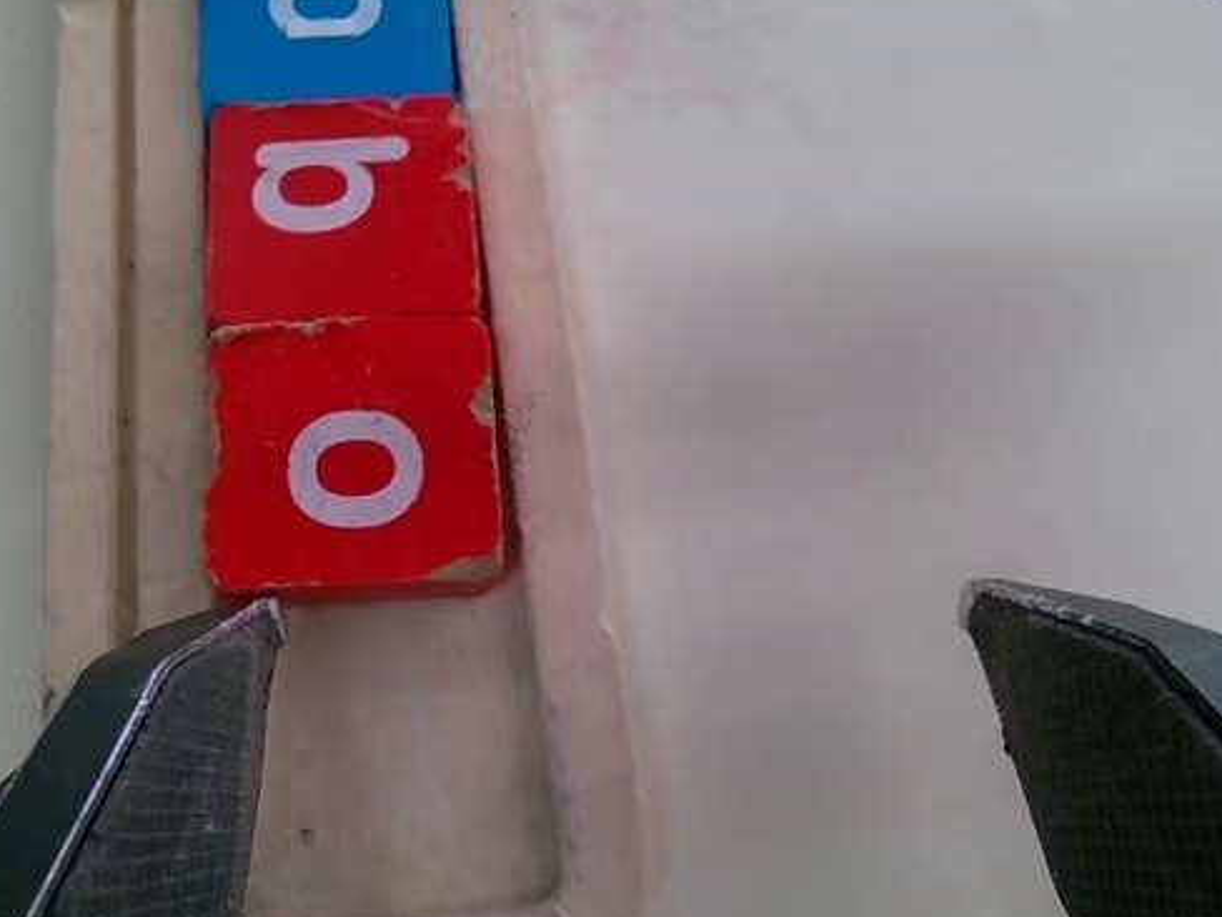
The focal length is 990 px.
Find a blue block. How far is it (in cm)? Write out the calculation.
Pixel: (306, 23)
Endpoints: (201, 31), (449, 31)
Size in the image = 449 - 201 = 248 px
Actual size ≈ 3.2 cm
Depth = focal length * actual size / size in the image = 990 * 3.2 / 248 = 12.8 cm
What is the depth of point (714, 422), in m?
0.12
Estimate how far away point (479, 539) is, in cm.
10.6
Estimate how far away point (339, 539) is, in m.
0.10
